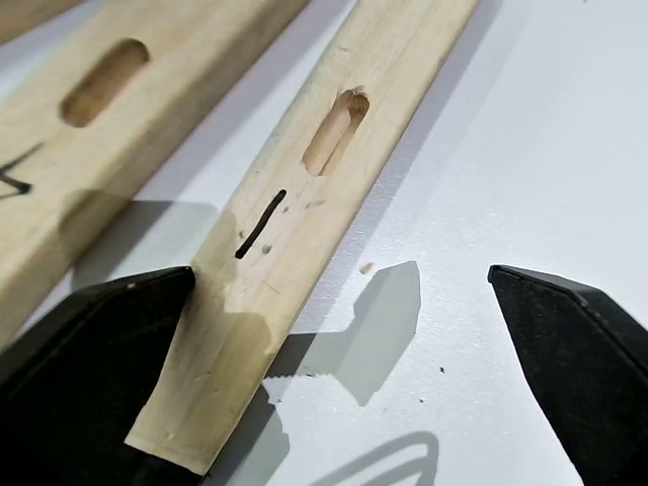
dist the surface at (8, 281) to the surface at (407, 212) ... 136 millimetres
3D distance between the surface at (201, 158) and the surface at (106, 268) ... 52 millimetres
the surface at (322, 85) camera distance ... 101 millimetres
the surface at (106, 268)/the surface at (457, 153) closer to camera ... the surface at (106, 268)
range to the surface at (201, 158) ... 118 millimetres
